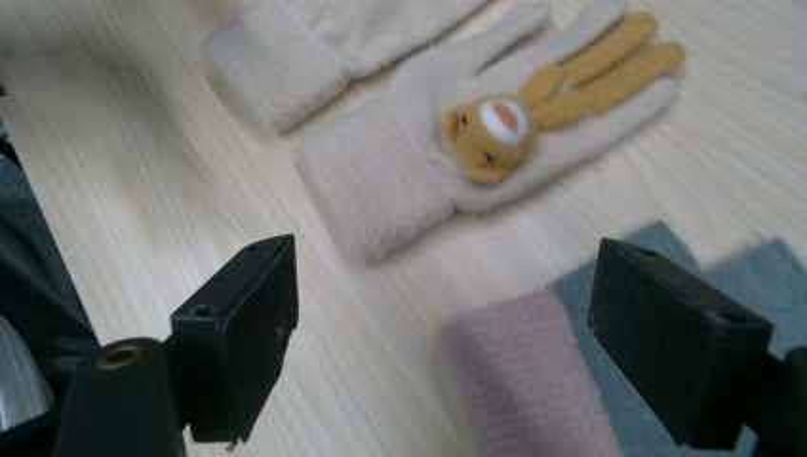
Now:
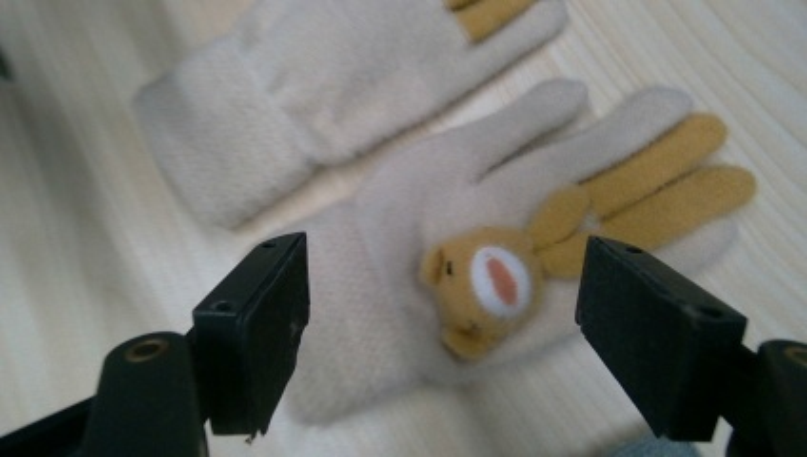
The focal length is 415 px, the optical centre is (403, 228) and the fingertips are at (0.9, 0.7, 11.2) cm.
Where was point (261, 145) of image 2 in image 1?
[307, 64]
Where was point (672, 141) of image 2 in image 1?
[619, 31]
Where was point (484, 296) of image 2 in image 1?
[492, 126]
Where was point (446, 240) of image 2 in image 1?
[458, 107]
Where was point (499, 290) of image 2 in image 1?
[503, 119]
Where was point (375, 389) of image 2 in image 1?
[418, 215]
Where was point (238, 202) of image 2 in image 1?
[293, 104]
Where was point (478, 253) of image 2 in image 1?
[484, 103]
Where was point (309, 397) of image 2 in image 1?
[365, 227]
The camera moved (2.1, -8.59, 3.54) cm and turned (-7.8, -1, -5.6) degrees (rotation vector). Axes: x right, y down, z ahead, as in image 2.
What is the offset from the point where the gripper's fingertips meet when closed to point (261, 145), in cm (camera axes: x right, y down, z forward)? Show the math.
Match in image 1: (307, 64)
Lens distortion: small
With the camera's turn undone = (307, 64) rotated by (7.8, 1, 5.6) degrees = (329, -14)
Parallax in y = -14 - 145 = -159 px
Pixels from centre = -14 - 228 = -242 px
Depth = (focal length · move down - pixels from centre · move ahead) / parallax = (415 · (-8.59) - (-242) · 3.54) / (-159) = (-3564.85 - (-856.68)) / (-159) = -2708.17 / (-159) = 17.0 cm
Right of the camera = (x - centre x) · depth / focal length = (261 - 403) · 17.0 / 415 = -5.8 cm
Down from the camera = (y - centre y) · depth / focal length = (145 - 228) · 17.0 / 415 = -3.4 cm
Offset = (right, down, depth) - fingertips = (-5.8, -3.4, 17.0) - (0.9, 0.7, 11.2) = (-6.7, -4.1, 5.8) cm
Is that point where the fingertips would close? no
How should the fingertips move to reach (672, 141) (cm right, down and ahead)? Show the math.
Match in image 1: (619, 31)
Lens distortion: small
With the camera's turn undone = (619, 31) rotated by (7.8, 1, 5.6) degrees = (668, -21)
Parallax in y = -21 - 141 = -162 px
Pixels from centre = -21 - 228 = -249 px
Depth = (focal length · move down - pixels from centre · move ahead) / parallax = (415 · (-8.59) - (-249) · 3.54) / (-162) = (-3564.85 - (-881.46)) / (-162) = -2683.39 / (-162) = 16.6 cm
Right of the camera = (x - centre x) · depth / focal length = (672 - 403) · 16.6 / 415 = 10.8 cm
Down from the camera = (y - centre y) · depth / focal length = (141 - 228) · 16.6 / 415 = -3.5 cm
Offset = (right, down, depth) - fingertips = (10.8, -3.5, 16.6) - (0.9, 0.7, 11.2) = (9.9, -4.2, 5.4) cm
Is that point where the fingertips would close? no
